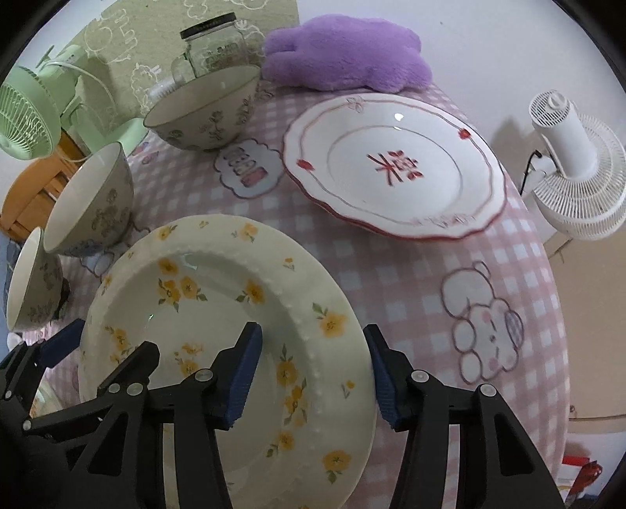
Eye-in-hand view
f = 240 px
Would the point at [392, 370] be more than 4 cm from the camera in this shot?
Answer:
Yes.
